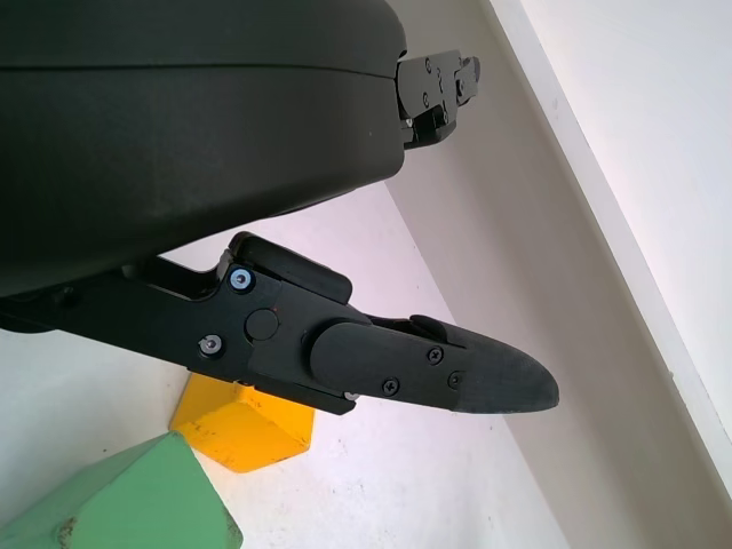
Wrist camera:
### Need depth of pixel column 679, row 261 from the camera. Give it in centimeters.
About 52.2 centimeters

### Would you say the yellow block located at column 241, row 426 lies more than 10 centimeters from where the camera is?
Yes

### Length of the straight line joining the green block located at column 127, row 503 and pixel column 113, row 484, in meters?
About 0.007 meters

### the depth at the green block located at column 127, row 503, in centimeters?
About 12.3 centimeters

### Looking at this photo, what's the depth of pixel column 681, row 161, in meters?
About 0.491 meters

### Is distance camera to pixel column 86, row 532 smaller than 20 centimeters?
Yes

